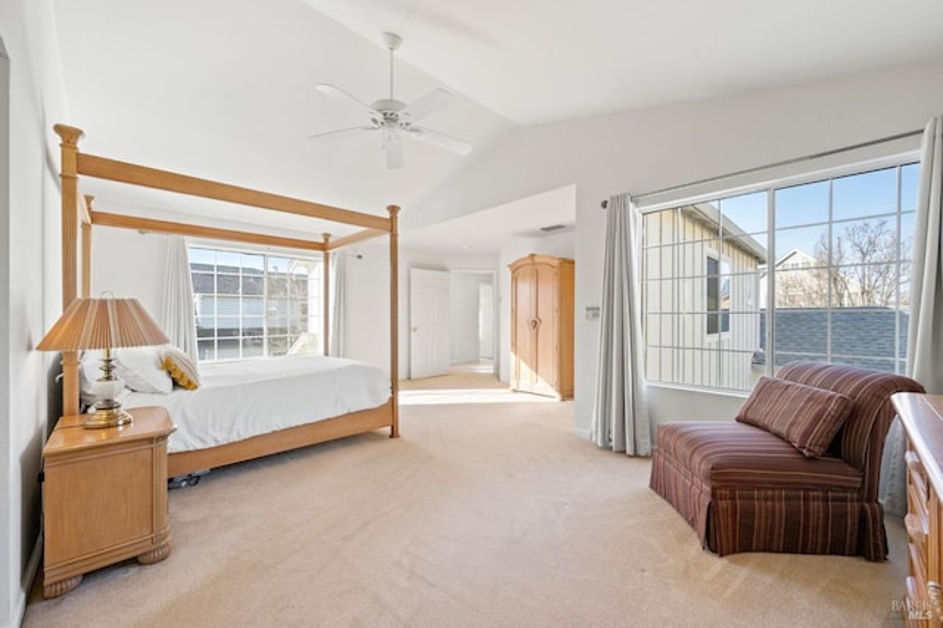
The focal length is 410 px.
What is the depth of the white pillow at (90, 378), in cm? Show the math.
Edges: (92, 351), (87, 404)
Physical span ~ 32.0 cm
Span in pixels = sqrt((92 - 87)**2 + (404 - 351)**2) = 53 px
Depth = focal length * physical span / span in pixels = 410 * 32.0 / 53 = 247.5 cm
